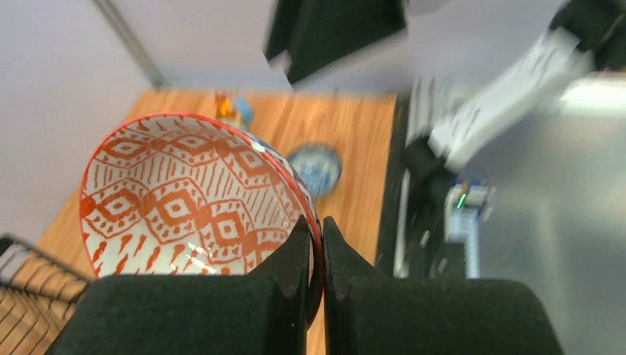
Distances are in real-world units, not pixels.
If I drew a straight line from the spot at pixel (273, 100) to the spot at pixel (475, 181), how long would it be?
512 mm.

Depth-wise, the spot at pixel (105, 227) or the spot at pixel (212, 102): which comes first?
The spot at pixel (105, 227).

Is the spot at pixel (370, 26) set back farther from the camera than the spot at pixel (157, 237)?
Yes.

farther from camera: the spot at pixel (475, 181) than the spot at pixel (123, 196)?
Yes.

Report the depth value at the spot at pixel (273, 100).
822 mm.

